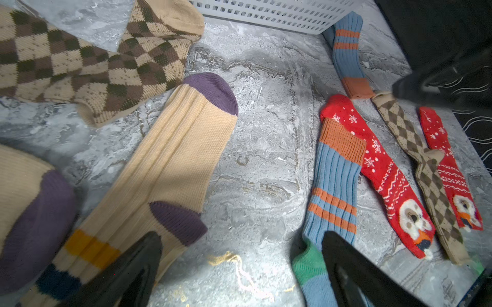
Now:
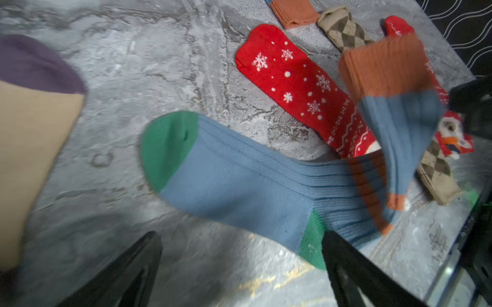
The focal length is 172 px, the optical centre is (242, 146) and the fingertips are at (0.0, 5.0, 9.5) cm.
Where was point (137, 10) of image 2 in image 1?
[264, 66]
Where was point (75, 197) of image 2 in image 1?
[228, 180]
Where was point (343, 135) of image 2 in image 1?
[389, 188]
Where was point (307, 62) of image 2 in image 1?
[365, 128]
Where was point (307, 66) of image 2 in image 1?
[365, 131]
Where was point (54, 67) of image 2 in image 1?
[224, 96]
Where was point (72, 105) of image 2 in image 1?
[232, 121]
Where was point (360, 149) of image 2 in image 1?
[397, 202]
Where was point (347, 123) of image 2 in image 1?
[392, 181]
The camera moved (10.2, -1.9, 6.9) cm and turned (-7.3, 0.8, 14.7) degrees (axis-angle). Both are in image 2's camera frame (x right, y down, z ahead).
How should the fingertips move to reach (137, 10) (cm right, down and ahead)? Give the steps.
Match in image 1: (264, 66)
Lens distortion: small
Corrected for the turn = (264, 66) rotated by (7.3, -0.8, -14.7) degrees = (238, 35)
Parallax in x = 238 - 137 = 101 px
Pixels from centre = 238 - 242 = -4 px
Depth = (focal length × move right - pixels from centre × move ahead) / parallax = (172 × 10.2 - (-4) × 6.9) / 101 = (1754.4 - (-27.6)) / 101 = 1782 / 101 = 17.6 cm
Right of the camera ≈ -10.8 cm
Down from the camera ≈ -13.1 cm
Offset = (right, down, depth) - fingertips = (-10.8, -13.1, 17.6) - (0.0, 5.0, 9.5) = (-10.8, -18.1, 8.1) cm
Between the fingers? no
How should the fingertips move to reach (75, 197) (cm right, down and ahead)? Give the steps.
Match in image 1: (228, 180)
Lens distortion: small
Corrected for the turn = (228, 180) rotated by (7.3, -0.8, -14.7) degrees = (232, 161)
Parallax in x = 232 - 75 = 157 px
Pixels from centre = 232 - 242 = -10 px
Depth = (focal length × move right - pixels from centre × move ahead) / parallax = (172 × 10.2 - (-10) × 6.9) / 157 = (1754.4 - (-69)) / 157 = 1823.4 / 157 = 11.6 cm
Right of the camera = (x - centre x) × depth / focal length = (75 - 242) × 11.6 / 172 = -11.3 cm
Down from the camera = (y - centre y) × depth / focal length = (197 - 146) × 11.6 / 172 = 3.4 cm
Offset = (right, down, depth) - fingertips = (-11.3, 3.4, 11.6) - (0.0, 5.0, 9.5) = (-11.3, -1.6, 2.1) cm
Between the fingers? no
